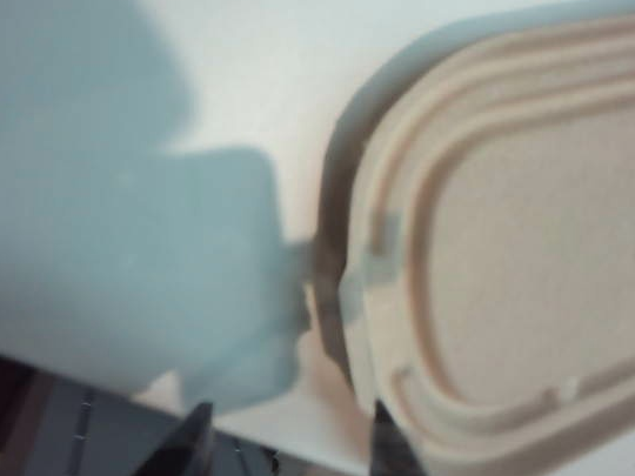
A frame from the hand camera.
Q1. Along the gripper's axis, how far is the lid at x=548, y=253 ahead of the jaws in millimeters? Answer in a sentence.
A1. In the pointing direction, the distance still to close between the jaws and the lid at x=548, y=253 is 65 millimetres.

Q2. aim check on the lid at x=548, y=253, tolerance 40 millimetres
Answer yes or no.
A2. No

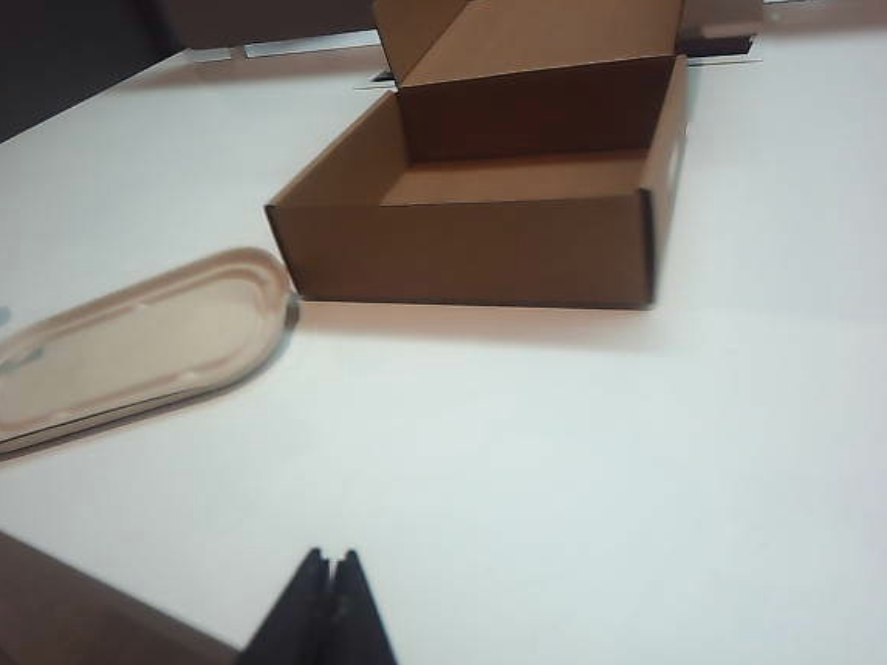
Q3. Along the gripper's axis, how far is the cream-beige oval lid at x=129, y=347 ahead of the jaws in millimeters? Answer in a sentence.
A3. In the pointing direction, the distance still to close between the jaws and the cream-beige oval lid at x=129, y=347 is 270 millimetres.

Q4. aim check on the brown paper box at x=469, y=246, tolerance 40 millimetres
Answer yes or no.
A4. No

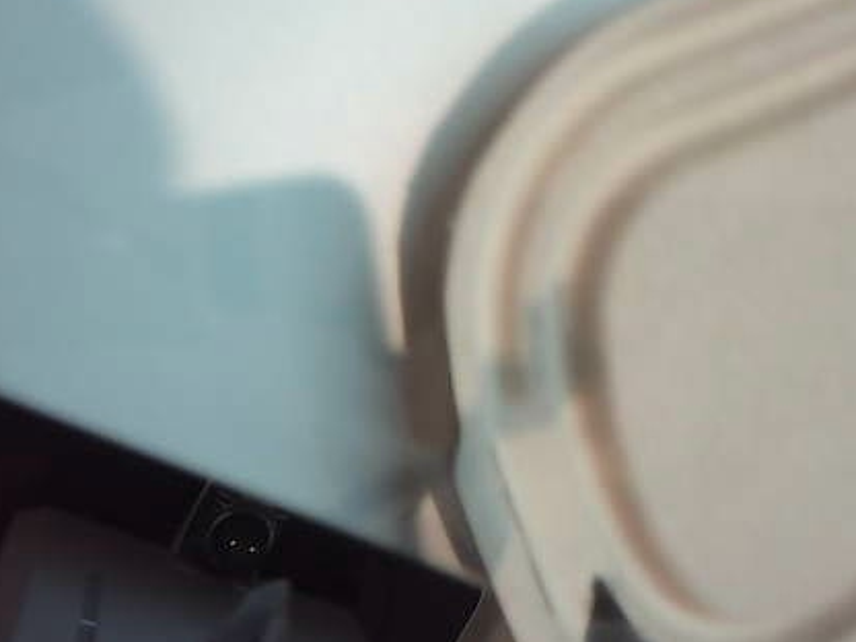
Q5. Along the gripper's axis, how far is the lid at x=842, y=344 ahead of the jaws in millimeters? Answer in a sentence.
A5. In the pointing direction, the distance still to close between the jaws and the lid at x=842, y=344 is 65 millimetres.

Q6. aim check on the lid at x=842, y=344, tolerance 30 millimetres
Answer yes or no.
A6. No

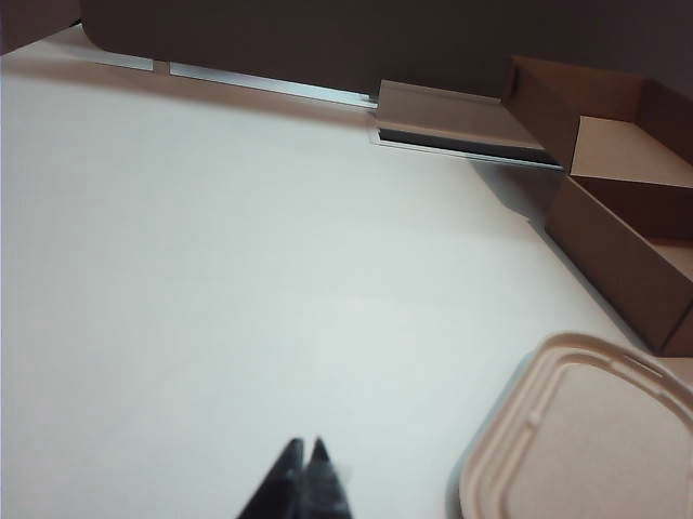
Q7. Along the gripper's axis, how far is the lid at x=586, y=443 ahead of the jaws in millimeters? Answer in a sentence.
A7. In the pointing direction, the distance still to close between the jaws and the lid at x=586, y=443 is 132 millimetres.

